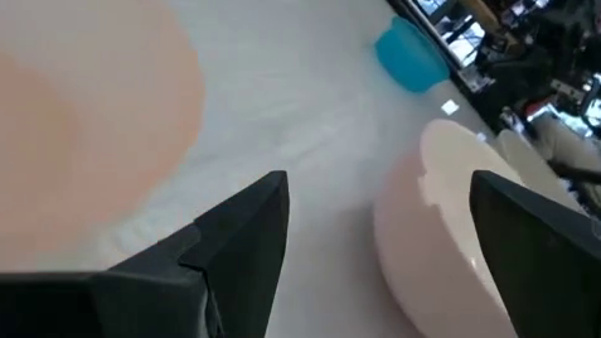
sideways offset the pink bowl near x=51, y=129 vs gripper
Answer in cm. left 14.9 centimetres
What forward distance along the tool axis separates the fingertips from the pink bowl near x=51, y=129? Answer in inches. 3.2 inches
